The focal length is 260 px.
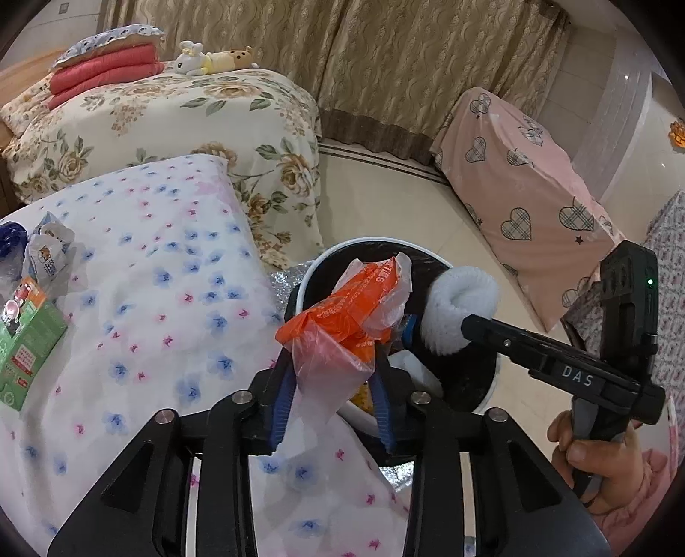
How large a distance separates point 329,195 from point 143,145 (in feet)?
2.792

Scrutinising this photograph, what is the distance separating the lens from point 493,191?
1.237 metres

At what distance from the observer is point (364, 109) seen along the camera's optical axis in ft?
5.153

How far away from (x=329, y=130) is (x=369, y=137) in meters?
0.302

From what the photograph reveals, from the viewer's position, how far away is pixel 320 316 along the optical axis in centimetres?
10.2

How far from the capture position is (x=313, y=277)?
0.743ft

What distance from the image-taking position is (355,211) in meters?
1.171

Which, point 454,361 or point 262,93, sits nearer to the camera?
point 454,361

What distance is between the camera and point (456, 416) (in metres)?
0.068

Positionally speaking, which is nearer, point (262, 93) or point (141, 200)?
point (141, 200)

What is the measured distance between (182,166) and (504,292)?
4.396 ft

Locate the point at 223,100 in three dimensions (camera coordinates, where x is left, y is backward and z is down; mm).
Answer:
(304, -582, -517)

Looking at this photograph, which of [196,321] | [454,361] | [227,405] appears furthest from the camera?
[454,361]

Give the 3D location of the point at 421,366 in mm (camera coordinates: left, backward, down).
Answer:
(-98, -261, 91)

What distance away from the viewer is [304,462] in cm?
11.1

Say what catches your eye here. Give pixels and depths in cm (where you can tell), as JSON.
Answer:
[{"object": "green carton", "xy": [25, 355]}, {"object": "flower-dotted sheet", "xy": [150, 309], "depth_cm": 14.3}, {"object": "crumpled wrapper", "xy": [46, 253]}]

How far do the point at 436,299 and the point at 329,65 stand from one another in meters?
1.784

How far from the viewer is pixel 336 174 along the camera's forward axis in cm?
139.1
